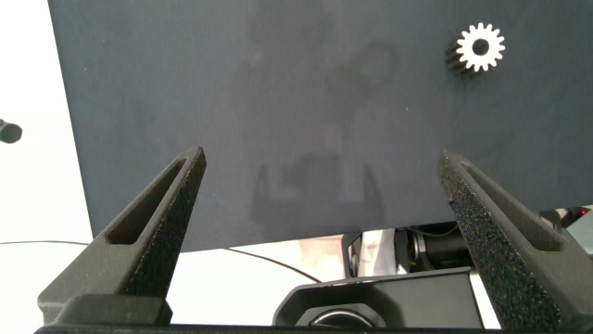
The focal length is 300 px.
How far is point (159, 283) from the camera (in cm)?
8.3
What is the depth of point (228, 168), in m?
0.308
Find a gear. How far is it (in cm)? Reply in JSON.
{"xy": [476, 50], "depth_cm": 27.8}
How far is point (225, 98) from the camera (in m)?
0.304
